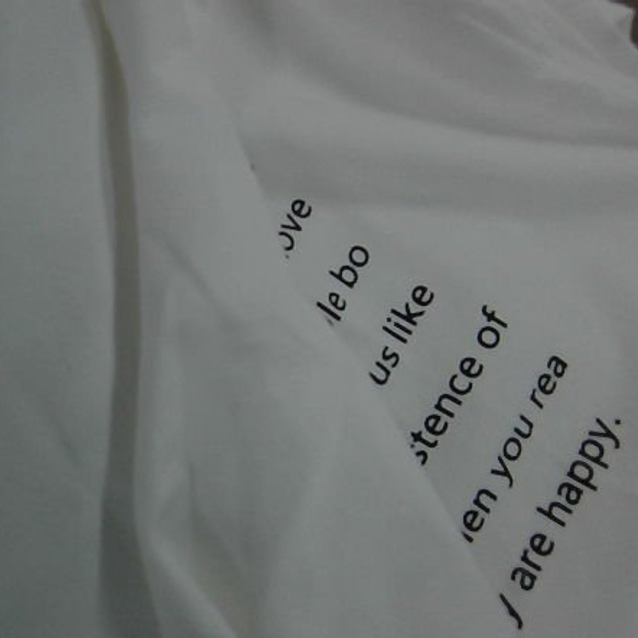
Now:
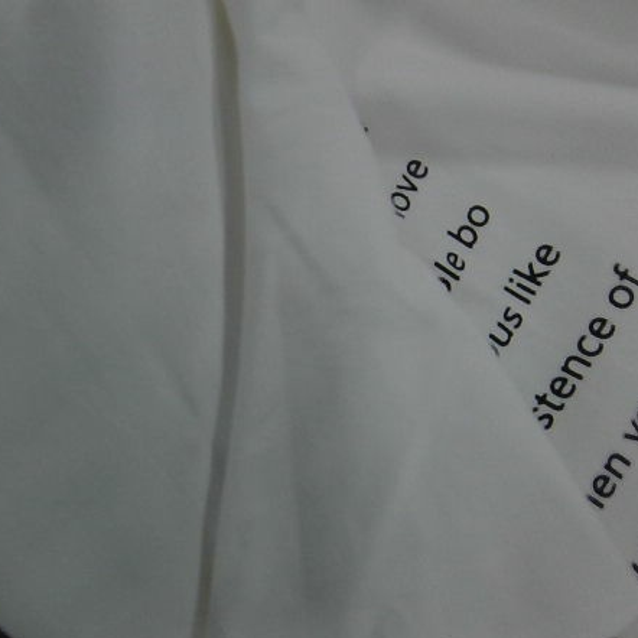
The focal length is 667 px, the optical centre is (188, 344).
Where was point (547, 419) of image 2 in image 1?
[423, 455]
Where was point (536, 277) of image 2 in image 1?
[412, 317]
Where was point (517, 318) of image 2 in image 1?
[394, 357]
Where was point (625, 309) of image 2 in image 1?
[492, 349]
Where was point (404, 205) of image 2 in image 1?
[289, 244]
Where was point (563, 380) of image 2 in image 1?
[436, 417]
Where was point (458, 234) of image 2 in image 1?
[339, 274]
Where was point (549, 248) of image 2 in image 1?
[424, 289]
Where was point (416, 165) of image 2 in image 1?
[300, 204]
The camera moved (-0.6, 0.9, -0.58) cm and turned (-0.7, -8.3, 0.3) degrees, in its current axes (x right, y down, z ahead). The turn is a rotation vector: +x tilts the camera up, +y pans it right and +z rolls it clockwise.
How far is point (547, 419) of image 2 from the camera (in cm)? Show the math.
Same point in image 1: (423, 455)
Lens distortion: small
With the camera's turn undone = (423, 455) rotated by (0.7, 8.3, -0.3) degrees = (538, 452)
Disparity in y = 452 - 419 = 33 px
Pixels from centre = 452 - 344 = 108 px
Depth = (focal length · move down - pixels from centre · move ahead) / disparity = (667 · 0.9 - 108 · (-0.58)) / 33 = (600.3 - (-62.64)) / 33 = 662.94 / 33 = 20.1 cm
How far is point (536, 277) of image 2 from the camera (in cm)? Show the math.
Same point in image 1: (412, 317)
Lens distortion: small
With the camera's turn undone = (412, 317) rotated by (0.7, 8.3, -0.3) degrees = (526, 305)
Disparity in y = 305 - 277 = 28 px
Pixels from centre = 305 - 344 = -39 px
Depth = (focal length · move down - pixels from centre · move ahead) / disparity = (667 · 0.9 - (-39) · (-0.58)) / 28 = (600.3 - 22.62) / 28 = 577.68 / 28 = 20.6 cm
